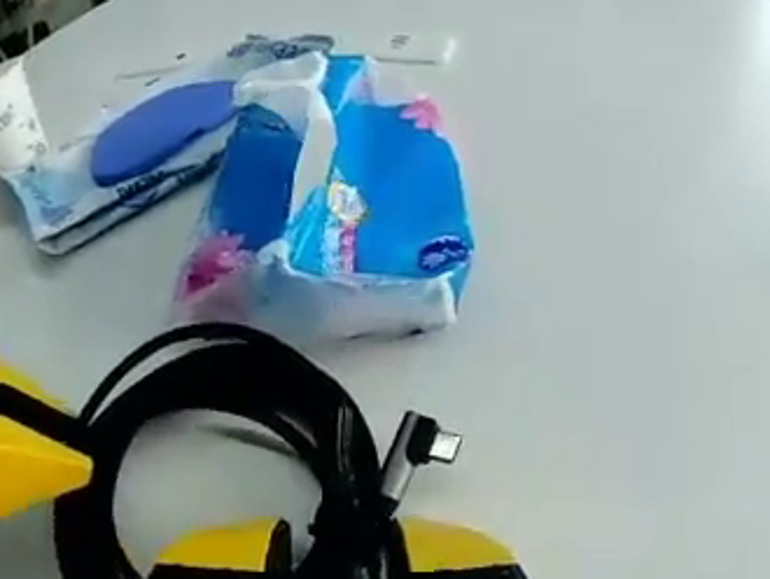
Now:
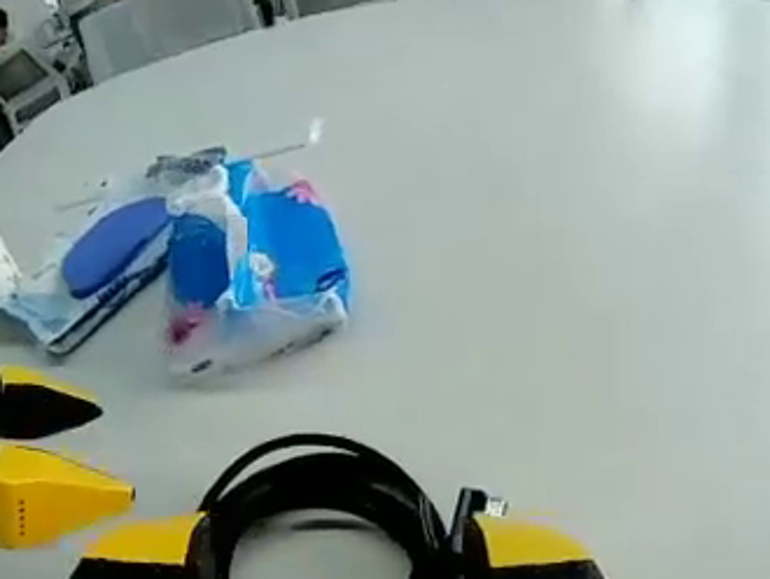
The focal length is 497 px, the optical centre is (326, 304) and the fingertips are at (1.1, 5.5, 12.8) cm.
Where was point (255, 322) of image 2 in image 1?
[312, 293]
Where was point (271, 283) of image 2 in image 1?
[352, 236]
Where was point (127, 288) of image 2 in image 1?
[159, 186]
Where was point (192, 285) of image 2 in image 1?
[236, 210]
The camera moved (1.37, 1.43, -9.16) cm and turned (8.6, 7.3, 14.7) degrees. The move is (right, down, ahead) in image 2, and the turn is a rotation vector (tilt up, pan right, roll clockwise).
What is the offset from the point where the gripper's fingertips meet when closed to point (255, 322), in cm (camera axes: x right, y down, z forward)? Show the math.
Match in image 1: (312, 293)
Lens distortion: small
With the camera's turn undone = (312, 293) rotated by (-8.6, -7.3, -14.7) degrees = (256, 380)
Disparity in y = 380 − 322 = 58 px
Pixels from centre = 380 − 304 = 76 px
Depth = (focal length × move down − pixels from centre × move ahead) / disparity = (497 × 1.43 − 76 × (-9.16)) / 58 = (710.71 − (-696.16)) / 58 = 1406.87 / 58 = 24.3 cm
Right of the camera = (x − centre x) × depth / focal length = (255 − 326) × 24.3 / 497 = -3.5 cm
Down from the camera = (y − centre y) × depth / focal length = (322 − 304) × 24.3 / 497 = 0.9 cm
Offset = (right, down, depth) − fingertips = (-3.5, 0.9, 24.3) − (1.1, 5.5, 12.8) = (-4.6, -4.6, 11.5) cm
Between the fingers? no
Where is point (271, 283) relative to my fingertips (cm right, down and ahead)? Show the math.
Match in image 1: (352, 236)
Lens distortion: small
With the camera's turn undone = (352, 236) rotated by (-8.6, -7.3, -14.7) degrees = (281, 314)
Disparity in y = 314 − 283 = 31 px
Pixels from centre = 314 − 304 = 10 px
Depth = (focal length × move down − pixels from centre × move ahead) / disparity = (497 × 1.43 − 10 × (-9.16)) / 31 = (710.71 − (-91.6)) / 31 = 802.31 / 31 = 25.9 cm
Right of the camera = (x − centre x) × depth / focal length = (271 − 326) × 25.9 / 497 = -2.9 cm
Down from the camera = (y − centre y) × depth / focal length = (283 − 304) × 25.9 / 497 = -1.1 cm
Offset = (right, down, depth) − fingertips = (-2.9, -1.1, 25.9) − (1.1, 5.5, 12.8) = (-4.0, -6.6, 13.1) cm
Between the fingers? no
